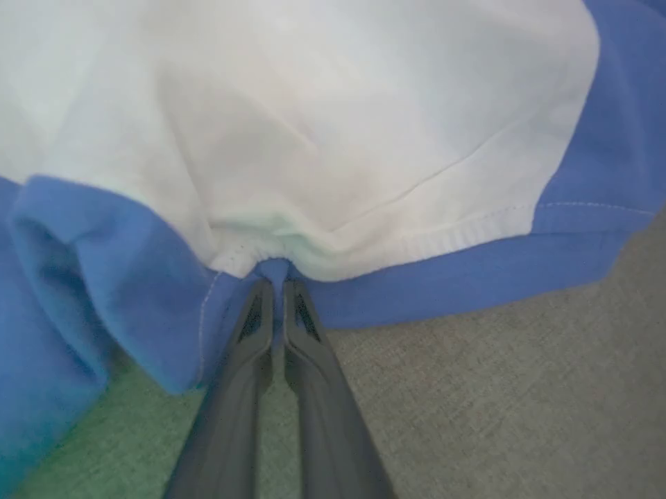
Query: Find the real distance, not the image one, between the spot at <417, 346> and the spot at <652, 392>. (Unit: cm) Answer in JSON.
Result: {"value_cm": 10.5}
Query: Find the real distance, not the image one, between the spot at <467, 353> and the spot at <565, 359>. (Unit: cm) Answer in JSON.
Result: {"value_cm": 4.1}
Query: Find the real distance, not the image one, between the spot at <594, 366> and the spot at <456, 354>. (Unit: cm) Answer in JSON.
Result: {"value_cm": 5.9}
